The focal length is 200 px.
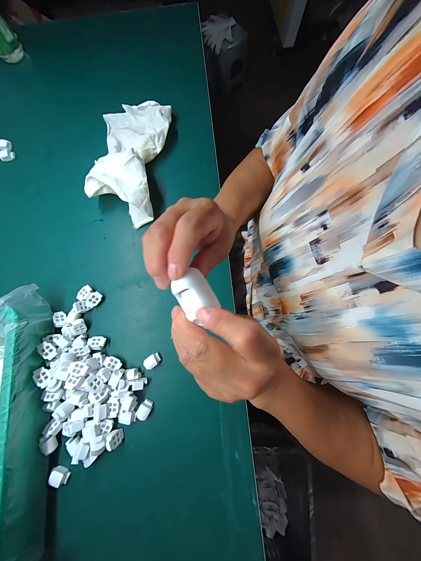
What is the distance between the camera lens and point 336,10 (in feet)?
3.94

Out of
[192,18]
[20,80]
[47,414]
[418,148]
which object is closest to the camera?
[418,148]

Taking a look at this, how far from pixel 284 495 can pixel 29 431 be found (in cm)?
92.6

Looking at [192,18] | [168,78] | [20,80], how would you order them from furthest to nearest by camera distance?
1. [168,78]
2. [192,18]
3. [20,80]

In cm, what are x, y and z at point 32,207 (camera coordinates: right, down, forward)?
(-36.8, -15.1, 39.6)

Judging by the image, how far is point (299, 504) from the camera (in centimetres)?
71.4

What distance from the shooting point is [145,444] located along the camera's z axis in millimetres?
307

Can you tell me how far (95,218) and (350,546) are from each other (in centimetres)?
162.2

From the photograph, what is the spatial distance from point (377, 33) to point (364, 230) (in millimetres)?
148

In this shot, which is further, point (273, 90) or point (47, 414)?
point (273, 90)

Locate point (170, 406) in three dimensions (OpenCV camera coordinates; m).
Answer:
(-0.065, 0.195, 0.322)

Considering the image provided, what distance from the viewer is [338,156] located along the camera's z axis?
17.7cm

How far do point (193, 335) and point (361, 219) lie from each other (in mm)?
166

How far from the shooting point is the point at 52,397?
0.958ft

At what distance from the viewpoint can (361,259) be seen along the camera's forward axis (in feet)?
0.59

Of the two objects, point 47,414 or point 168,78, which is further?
point 168,78

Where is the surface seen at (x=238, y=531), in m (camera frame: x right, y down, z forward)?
(0.036, 0.337, 0.288)

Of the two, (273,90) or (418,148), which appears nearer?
(418,148)

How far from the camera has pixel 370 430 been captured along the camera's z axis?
23.2 centimetres

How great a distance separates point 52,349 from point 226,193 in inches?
13.54

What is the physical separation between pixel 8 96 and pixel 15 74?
0.280 ft

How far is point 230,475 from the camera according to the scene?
305 mm

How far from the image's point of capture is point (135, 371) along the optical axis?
1.043ft
